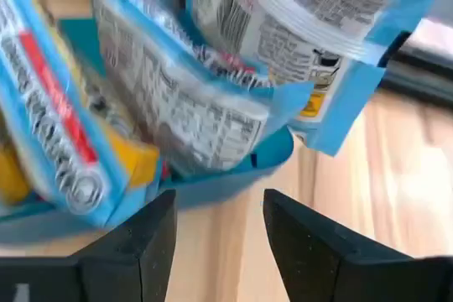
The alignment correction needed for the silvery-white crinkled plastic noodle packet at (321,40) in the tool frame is 1.6 inches right and 2.4 inches up.
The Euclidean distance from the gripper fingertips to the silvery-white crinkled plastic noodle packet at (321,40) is 3.0 inches.
